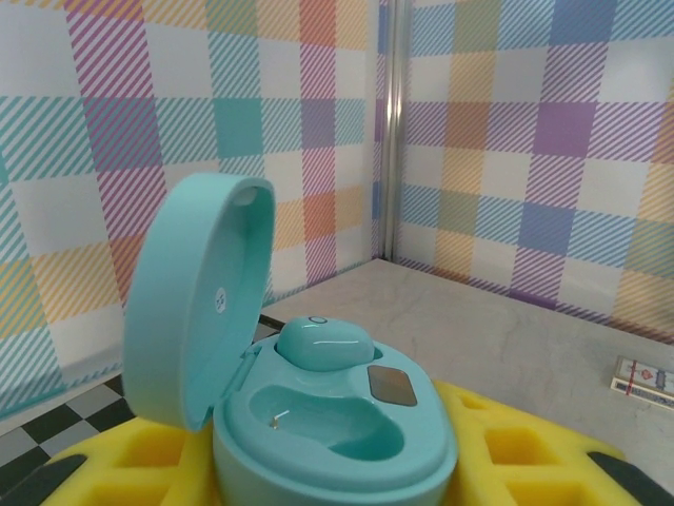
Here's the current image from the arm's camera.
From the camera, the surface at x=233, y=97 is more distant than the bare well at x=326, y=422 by 55.6 centimeters.
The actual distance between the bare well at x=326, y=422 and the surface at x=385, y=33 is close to 91.8 centimeters.
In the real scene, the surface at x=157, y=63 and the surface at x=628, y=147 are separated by 70.9 centimeters, point to point.
